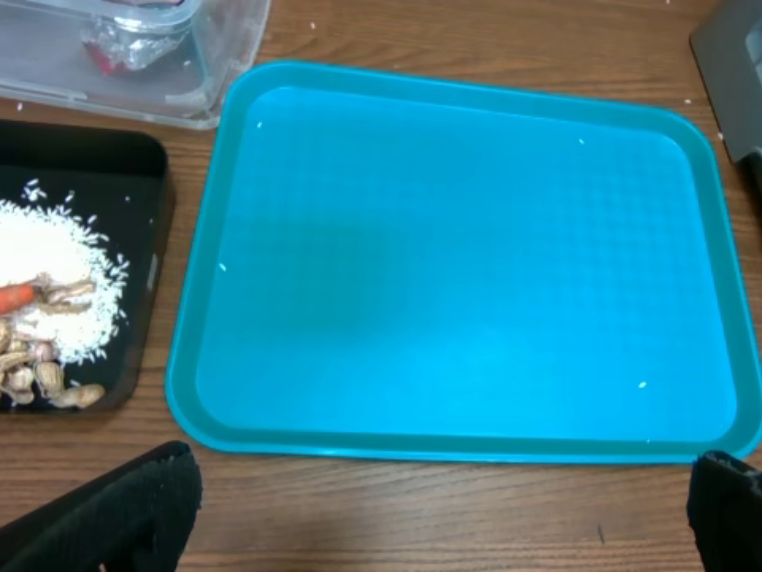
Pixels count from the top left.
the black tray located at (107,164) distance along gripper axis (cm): 29.0
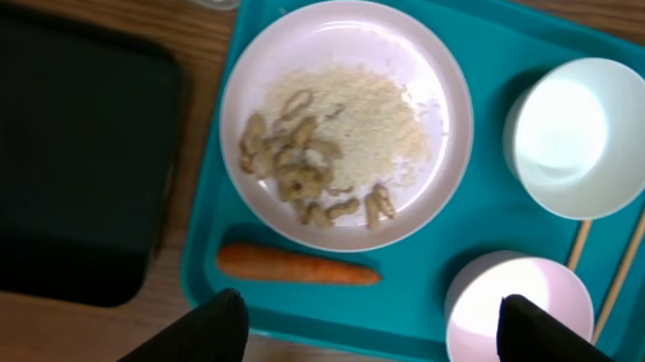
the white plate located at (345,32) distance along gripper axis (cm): 24.9
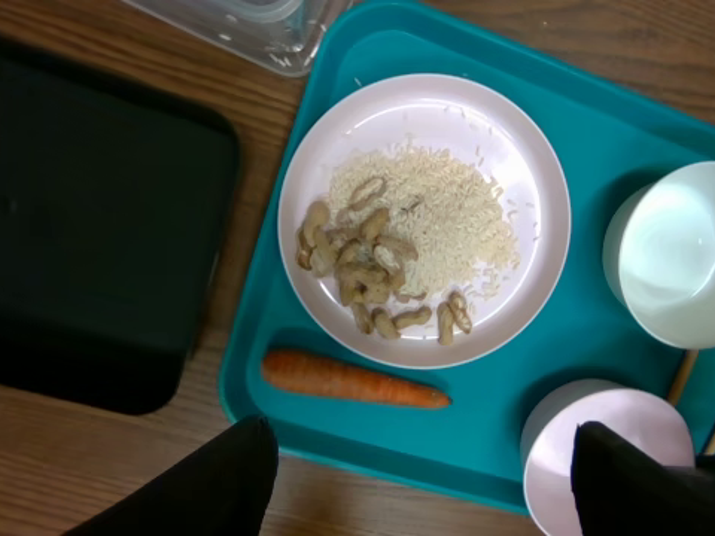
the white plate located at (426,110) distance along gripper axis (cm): 25.1
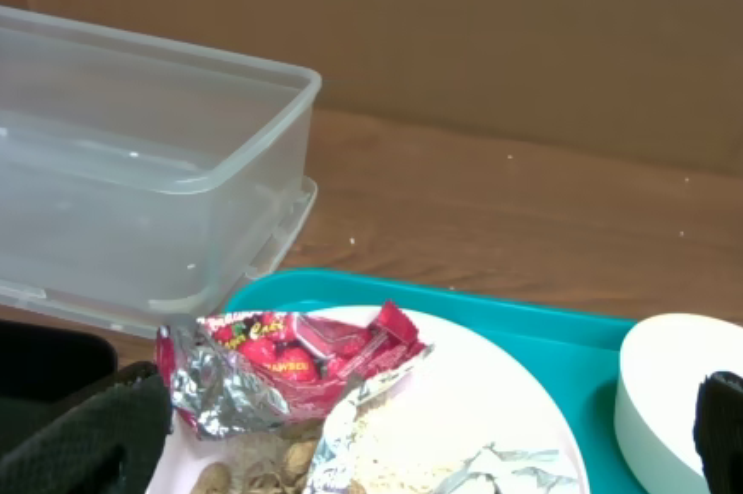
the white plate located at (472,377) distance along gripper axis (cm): 15.6
